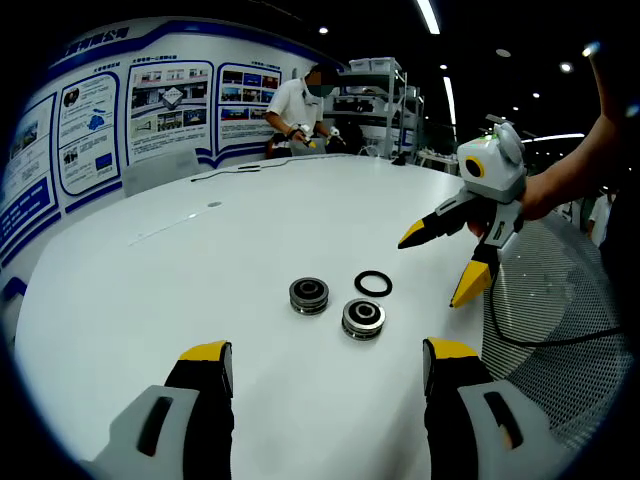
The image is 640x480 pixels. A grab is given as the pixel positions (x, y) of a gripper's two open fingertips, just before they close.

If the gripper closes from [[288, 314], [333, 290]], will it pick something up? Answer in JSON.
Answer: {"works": true}

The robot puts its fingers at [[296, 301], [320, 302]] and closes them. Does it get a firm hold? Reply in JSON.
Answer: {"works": false, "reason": "too_narrow"}

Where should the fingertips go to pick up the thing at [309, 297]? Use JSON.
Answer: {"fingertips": [[280, 298], [337, 298]]}

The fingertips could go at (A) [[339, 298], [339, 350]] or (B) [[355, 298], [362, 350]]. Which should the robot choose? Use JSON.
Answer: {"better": "B", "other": "slips"}

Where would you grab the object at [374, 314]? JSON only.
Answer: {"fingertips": [[332, 314], [392, 328]]}

